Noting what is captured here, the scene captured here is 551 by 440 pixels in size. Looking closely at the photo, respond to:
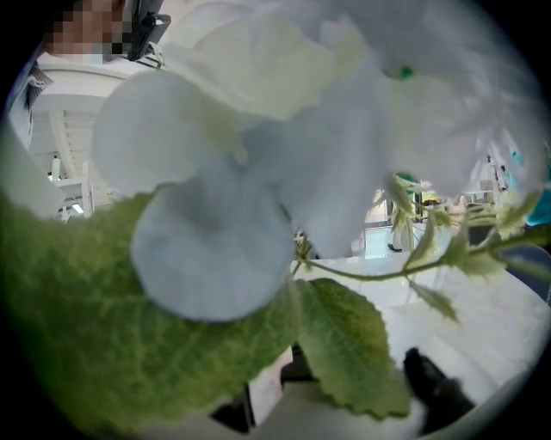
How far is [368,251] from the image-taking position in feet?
7.001
